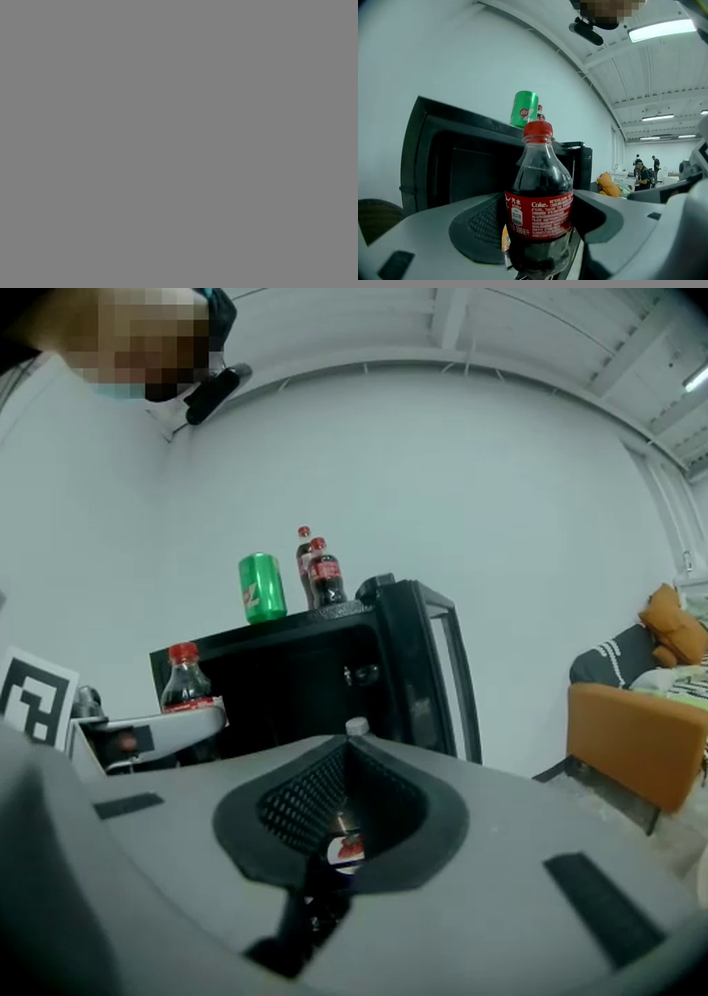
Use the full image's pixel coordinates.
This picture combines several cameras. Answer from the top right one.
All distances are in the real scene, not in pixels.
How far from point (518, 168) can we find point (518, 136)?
0.316ft

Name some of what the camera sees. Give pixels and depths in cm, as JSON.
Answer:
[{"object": "Coke bottle", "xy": [540, 196], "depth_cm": 5.8}]

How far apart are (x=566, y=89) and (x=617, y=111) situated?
2776mm

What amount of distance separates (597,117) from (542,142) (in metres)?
2.349

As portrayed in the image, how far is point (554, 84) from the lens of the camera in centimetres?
112.1

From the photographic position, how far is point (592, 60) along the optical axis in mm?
1245

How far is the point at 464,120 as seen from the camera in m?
0.111

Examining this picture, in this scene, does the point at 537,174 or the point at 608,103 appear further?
the point at 608,103

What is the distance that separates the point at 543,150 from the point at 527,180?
1.09 inches

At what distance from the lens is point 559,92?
1155 mm

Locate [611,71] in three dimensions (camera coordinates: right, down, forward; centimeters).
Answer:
(158.7, -143.4, 142.9)

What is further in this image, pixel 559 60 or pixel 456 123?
pixel 559 60

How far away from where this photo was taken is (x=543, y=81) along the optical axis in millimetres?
1016

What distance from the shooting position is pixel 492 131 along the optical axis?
13.6 centimetres

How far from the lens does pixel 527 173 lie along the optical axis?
6.8cm

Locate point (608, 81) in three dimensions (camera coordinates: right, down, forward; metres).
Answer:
(1.704, -1.365, 1.684)

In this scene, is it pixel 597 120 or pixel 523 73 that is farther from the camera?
pixel 597 120

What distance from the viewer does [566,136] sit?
3.742 feet
